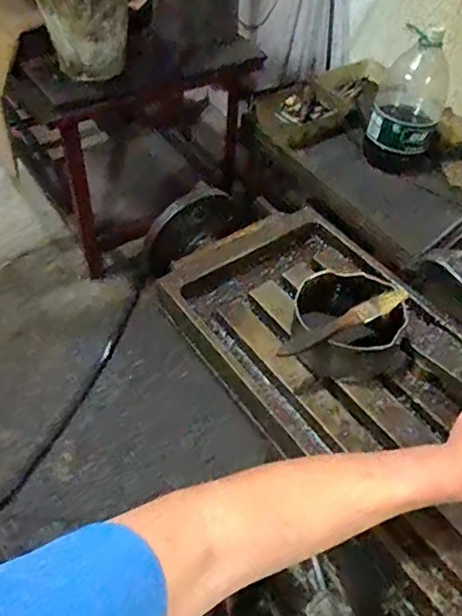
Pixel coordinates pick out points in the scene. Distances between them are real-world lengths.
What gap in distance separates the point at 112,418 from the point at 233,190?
3.199ft

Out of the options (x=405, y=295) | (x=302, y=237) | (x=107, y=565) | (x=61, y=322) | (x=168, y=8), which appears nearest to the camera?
(x=107, y=565)

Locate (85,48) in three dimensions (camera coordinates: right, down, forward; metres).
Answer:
(-0.340, -0.609, 1.228)

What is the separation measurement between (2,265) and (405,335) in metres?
1.573

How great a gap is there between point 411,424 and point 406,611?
0.158m

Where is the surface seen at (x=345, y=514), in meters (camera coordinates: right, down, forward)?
(0.076, 0.136, 0.370)

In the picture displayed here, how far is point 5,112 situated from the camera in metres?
1.826

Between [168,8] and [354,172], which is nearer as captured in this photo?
[168,8]

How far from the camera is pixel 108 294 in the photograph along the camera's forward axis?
1.765 m

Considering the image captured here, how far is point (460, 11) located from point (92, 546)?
1.746 meters

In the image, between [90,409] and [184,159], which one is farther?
[184,159]

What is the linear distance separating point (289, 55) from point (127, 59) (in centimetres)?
81.3

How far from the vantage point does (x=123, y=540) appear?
0.947 feet

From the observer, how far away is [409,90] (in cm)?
142.0

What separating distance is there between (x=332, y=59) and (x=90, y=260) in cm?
116.1

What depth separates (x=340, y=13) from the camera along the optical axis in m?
1.902

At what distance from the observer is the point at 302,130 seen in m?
1.564

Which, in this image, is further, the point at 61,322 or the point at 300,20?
the point at 300,20

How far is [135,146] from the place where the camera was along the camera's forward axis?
189.7 centimetres

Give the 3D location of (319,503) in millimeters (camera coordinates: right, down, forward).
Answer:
(57, 126, 362)

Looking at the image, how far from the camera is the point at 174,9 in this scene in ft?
4.399

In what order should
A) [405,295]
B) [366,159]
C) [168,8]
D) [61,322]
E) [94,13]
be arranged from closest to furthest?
1. [405,295]
2. [94,13]
3. [168,8]
4. [366,159]
5. [61,322]

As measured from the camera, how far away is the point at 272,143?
5.163 feet
